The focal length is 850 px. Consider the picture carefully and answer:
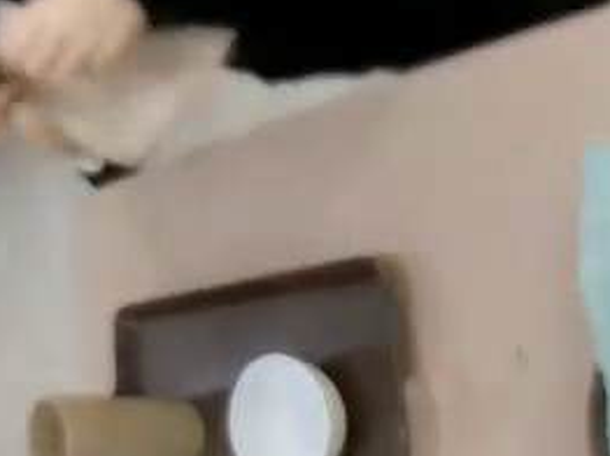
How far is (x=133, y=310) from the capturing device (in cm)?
90.8

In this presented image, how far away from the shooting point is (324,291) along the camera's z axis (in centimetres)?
73.4

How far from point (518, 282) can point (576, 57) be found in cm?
17.2

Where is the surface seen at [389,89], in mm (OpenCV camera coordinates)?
(70, -117, 705)

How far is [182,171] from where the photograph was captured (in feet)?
2.938

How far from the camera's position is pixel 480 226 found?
633mm

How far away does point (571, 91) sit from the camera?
23.15 inches

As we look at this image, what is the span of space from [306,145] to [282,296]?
139 mm

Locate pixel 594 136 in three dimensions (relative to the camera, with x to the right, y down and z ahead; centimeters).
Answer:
(20.3, -6.7, 57.1)

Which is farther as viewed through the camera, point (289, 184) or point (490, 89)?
point (289, 184)

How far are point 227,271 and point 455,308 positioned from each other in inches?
10.63

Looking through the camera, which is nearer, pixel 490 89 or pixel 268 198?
pixel 490 89

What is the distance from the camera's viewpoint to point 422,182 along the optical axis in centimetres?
67.4

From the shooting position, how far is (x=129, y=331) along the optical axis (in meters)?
0.925

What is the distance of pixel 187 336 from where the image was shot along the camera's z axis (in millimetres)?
863

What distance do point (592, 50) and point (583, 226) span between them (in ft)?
0.430

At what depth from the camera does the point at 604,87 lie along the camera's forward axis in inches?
22.43

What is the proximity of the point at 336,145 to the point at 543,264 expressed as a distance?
0.759 ft

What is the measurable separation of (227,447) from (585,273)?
420mm

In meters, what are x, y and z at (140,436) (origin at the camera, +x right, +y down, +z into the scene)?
(-0.156, 0.194, 0.770)
